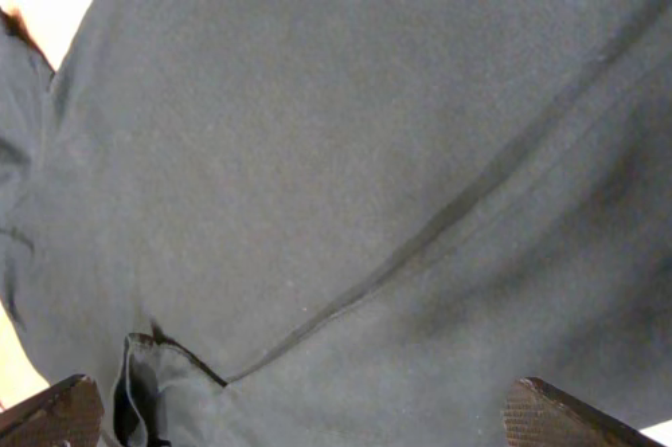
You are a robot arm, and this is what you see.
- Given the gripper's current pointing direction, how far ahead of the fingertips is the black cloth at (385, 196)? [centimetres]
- 13.3 centimetres
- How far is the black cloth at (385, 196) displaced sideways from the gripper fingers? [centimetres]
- Right 4.0 centimetres
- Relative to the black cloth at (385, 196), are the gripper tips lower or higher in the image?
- Lower
